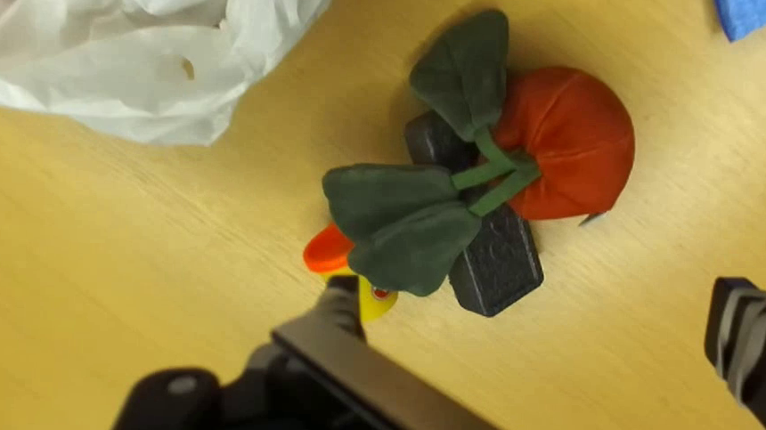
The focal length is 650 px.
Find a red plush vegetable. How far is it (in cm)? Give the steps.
Pixel: (566, 120)
Opposite edges: (556, 67), (573, 215)
Size in pixels = √((573 - 556)² + (215 - 67)²) = 149 px
Actual size ≈ 8.0 cm
Distance = focal length × actual size / size in pixels = 650 × 8.0 / 149 = 34.9 cm
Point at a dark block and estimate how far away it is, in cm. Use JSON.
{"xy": [495, 273], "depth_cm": 39.7}
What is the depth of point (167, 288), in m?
0.490
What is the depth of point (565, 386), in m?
0.462
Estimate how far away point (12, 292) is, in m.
0.518
